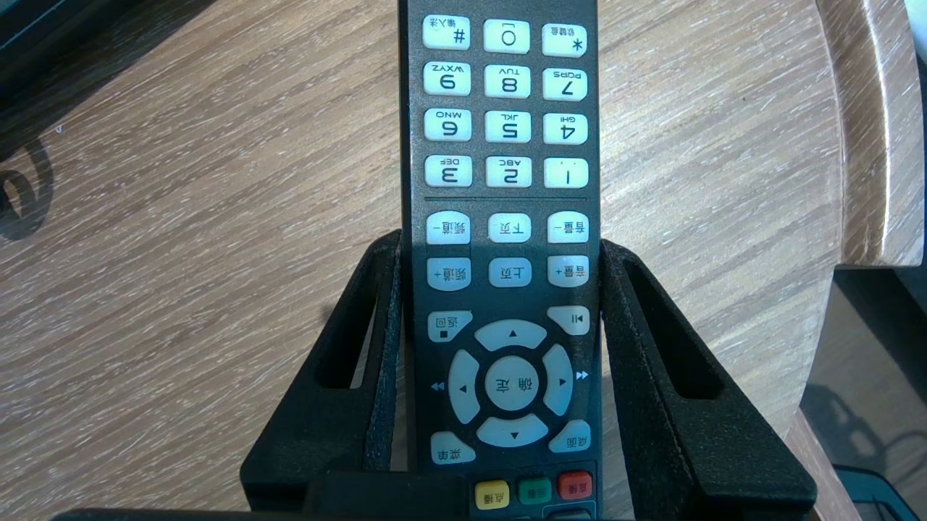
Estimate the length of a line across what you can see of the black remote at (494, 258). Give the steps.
Real size ≈ 5.6 cm
Edges: (402, 260), (597, 257)
Size in the image = sqrt((597 - 402)^2 + (260 - 257)^2) = 195 px
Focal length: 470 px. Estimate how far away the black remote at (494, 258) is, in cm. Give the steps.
Distance = focal length * real size / size in the image = 470 * 5.6 / 195 = 13.5 cm
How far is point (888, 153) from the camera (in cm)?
14.0
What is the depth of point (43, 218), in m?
0.139
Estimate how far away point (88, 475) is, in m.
0.137
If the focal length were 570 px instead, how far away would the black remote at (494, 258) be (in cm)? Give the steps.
Distance = focal length * real size / size in the image = 570 * 5.6 / 195 = 16.4 cm
